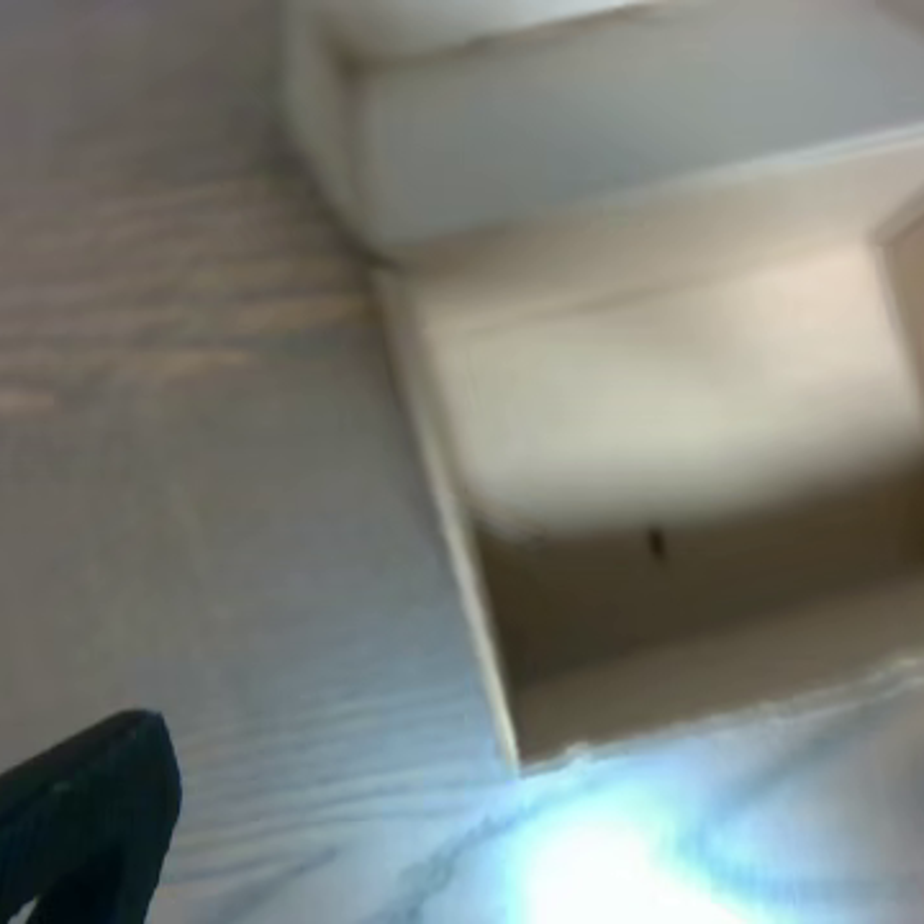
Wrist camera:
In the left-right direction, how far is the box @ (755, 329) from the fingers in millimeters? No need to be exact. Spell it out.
Right eighty millimetres.
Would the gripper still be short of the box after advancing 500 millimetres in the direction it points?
No.
